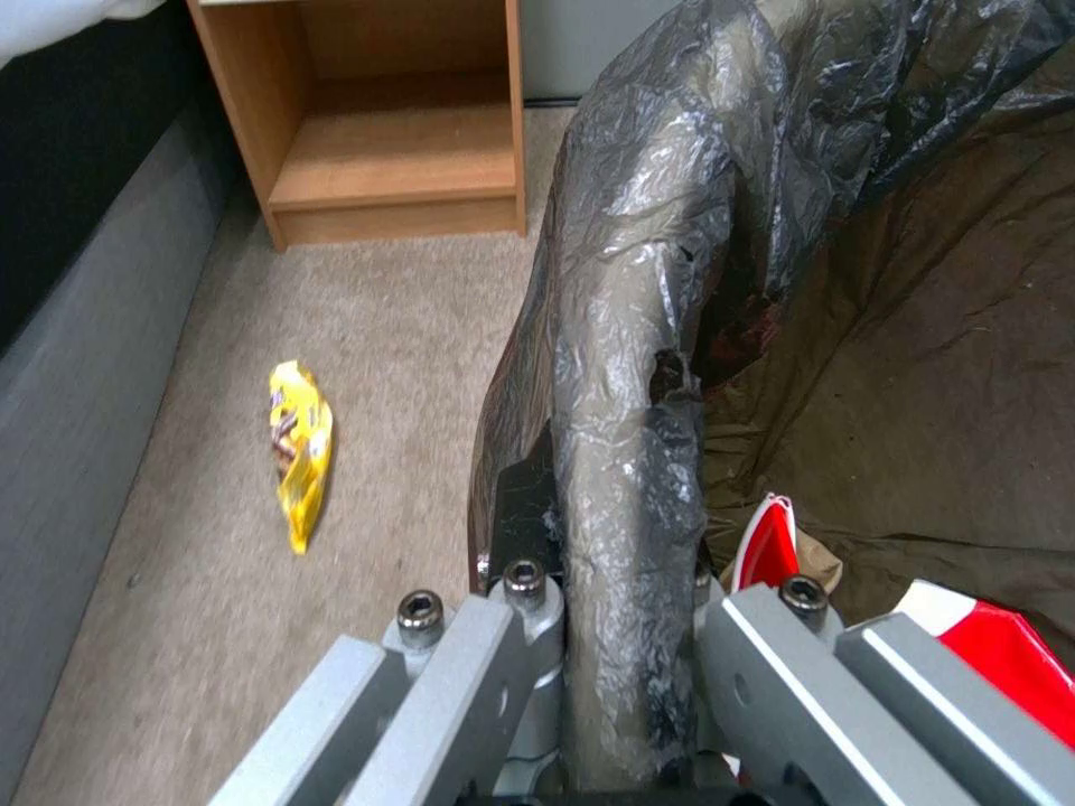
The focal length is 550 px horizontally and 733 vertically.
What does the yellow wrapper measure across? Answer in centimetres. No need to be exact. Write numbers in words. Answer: Seven centimetres.
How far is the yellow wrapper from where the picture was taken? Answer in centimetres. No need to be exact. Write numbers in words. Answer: Sixty-two centimetres.
